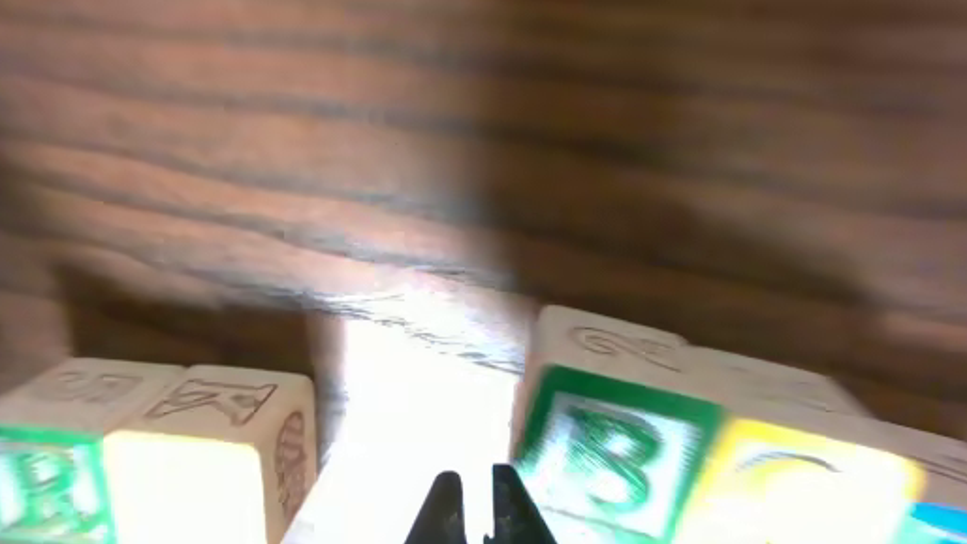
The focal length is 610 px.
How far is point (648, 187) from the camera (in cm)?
11.6
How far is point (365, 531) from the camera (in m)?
0.149
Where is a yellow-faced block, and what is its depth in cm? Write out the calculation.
Location: (800, 499)
Edge pixels: (696, 487), (890, 536)
Size in the image = sqrt((890 - 696)^2 + (536 - 487)^2) = 200 px
Actual size: about 3.2 cm
Depth = focal length * actual size / size in the image = 610 * 3.2 / 200 = 9.8 cm
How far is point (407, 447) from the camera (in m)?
0.140
